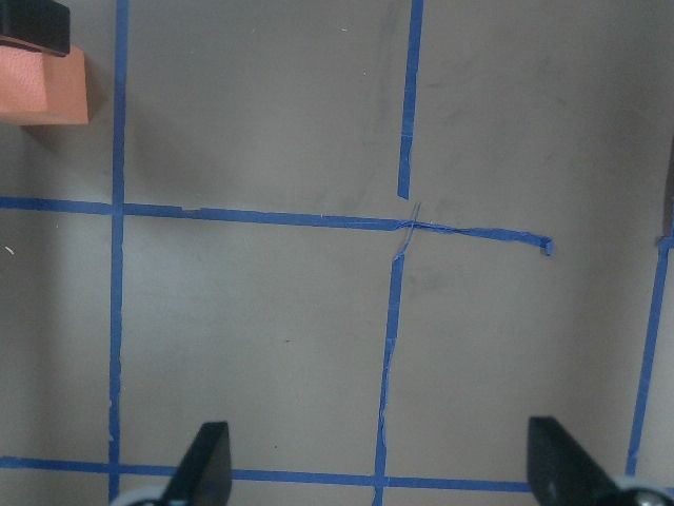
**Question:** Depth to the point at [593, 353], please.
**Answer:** 44.7 cm.

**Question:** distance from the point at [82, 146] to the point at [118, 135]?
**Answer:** 3.2 cm.

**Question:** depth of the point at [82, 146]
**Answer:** 41.4 cm.

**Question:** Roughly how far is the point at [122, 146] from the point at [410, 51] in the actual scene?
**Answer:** 25.6 cm.

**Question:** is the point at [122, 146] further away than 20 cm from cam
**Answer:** Yes.

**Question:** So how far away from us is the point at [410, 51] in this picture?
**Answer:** 41.0 cm.

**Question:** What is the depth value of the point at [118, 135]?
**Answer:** 41.4 cm.

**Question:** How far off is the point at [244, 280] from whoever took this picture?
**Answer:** 43.1 cm.

